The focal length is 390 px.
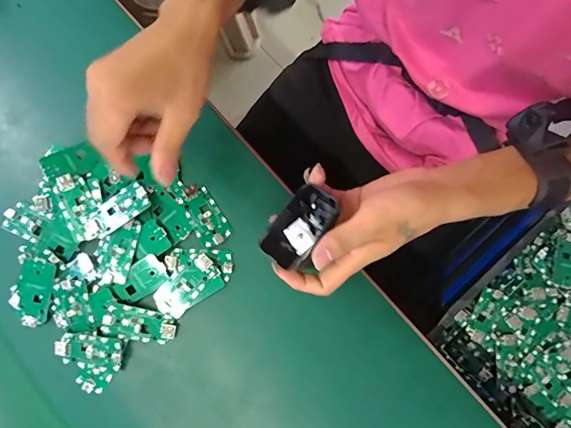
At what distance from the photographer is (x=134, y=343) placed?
362mm

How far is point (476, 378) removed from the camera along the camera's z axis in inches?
17.59

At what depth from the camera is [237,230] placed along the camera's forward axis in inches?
14.83

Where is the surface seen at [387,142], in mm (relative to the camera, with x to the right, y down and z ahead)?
(136, -95, 511)

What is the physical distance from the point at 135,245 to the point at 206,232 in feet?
0.219

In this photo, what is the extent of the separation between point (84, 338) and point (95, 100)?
0.219m

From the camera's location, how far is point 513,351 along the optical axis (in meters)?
0.439

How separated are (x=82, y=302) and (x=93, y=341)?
0.122ft

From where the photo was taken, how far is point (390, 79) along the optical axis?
0.459 m

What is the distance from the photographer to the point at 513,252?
411 millimetres

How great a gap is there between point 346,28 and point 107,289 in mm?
435

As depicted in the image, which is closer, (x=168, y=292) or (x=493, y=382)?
(x=168, y=292)

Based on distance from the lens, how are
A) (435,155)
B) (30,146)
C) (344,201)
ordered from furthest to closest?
(435,155) > (30,146) > (344,201)

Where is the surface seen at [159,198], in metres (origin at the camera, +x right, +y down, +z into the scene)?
(-0.123, -0.015, 0.378)

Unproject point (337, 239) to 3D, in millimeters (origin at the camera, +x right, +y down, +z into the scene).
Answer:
(40, 19, 295)

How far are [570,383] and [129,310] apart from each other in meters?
0.481

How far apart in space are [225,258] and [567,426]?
0.418m

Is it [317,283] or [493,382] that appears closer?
[317,283]

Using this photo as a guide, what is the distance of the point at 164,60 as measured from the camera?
0.277 metres

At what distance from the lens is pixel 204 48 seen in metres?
0.289

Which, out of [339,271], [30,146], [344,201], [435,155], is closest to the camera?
[339,271]

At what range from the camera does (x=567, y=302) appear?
1.449ft

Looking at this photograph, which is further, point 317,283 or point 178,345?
point 178,345
